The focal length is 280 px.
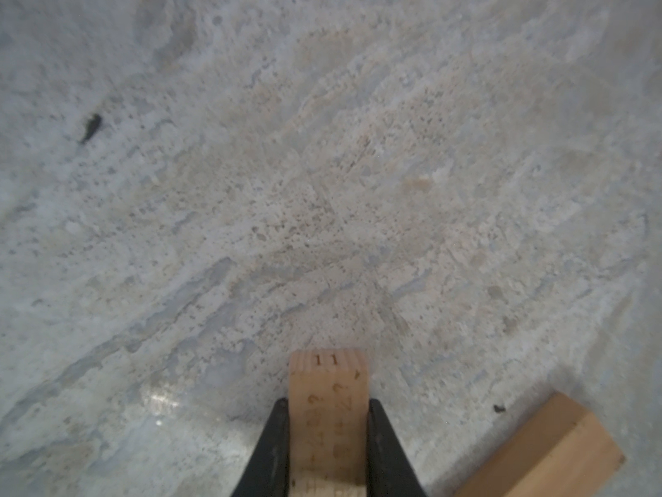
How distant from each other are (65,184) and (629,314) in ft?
0.66

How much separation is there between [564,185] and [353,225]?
0.257 ft

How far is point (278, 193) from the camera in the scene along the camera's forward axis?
90 mm

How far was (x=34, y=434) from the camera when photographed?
0.09 m

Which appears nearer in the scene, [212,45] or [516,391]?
[212,45]

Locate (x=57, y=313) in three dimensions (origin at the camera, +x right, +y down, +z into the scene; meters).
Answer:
(-0.085, 0.019, 0.085)

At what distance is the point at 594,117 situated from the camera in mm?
100

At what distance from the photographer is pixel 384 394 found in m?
0.10

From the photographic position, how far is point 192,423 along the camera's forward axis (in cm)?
9.2

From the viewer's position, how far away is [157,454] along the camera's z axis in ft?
0.30

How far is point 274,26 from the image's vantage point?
8.6 centimetres

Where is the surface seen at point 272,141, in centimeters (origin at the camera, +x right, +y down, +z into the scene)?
(-1.9, -3.2, 8.9)

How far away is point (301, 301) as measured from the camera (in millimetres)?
94

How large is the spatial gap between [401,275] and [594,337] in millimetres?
81
